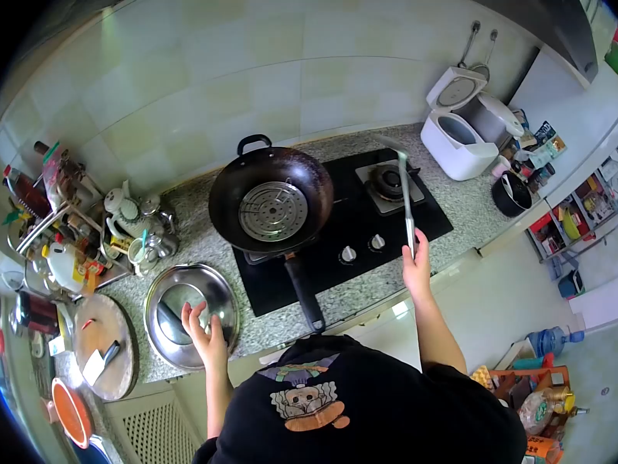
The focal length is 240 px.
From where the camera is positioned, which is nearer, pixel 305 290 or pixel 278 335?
pixel 305 290

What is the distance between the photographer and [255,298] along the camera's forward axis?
611mm

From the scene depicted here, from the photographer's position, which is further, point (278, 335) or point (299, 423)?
point (278, 335)

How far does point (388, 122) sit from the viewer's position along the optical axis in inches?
34.45

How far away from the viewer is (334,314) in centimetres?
60.4

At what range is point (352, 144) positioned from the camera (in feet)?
2.809

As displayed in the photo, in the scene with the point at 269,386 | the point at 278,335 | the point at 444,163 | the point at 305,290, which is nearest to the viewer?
the point at 269,386

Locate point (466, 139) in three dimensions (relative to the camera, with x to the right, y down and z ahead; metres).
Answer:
(0.617, -0.378, 0.742)

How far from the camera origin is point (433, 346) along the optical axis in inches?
14.04

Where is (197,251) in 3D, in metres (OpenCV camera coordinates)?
(-0.342, 0.056, 0.666)

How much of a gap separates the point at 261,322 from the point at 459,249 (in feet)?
2.211

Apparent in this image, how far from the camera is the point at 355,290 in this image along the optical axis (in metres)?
0.632

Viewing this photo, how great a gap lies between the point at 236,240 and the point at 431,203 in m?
0.663

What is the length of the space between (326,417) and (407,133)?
3.459ft

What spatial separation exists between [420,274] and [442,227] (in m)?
0.408

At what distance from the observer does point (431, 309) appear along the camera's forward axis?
0.393 metres

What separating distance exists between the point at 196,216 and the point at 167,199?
0.149 m

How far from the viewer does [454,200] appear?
775 mm

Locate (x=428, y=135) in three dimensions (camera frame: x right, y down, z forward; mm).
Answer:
(462, -386, 793)

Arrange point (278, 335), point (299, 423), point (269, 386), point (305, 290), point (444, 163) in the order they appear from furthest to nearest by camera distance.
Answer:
point (444, 163) > point (278, 335) > point (305, 290) > point (269, 386) > point (299, 423)

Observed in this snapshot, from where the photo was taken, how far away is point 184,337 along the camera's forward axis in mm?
509

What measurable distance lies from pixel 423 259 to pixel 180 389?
1.494 meters

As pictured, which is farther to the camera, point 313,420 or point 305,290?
point 305,290
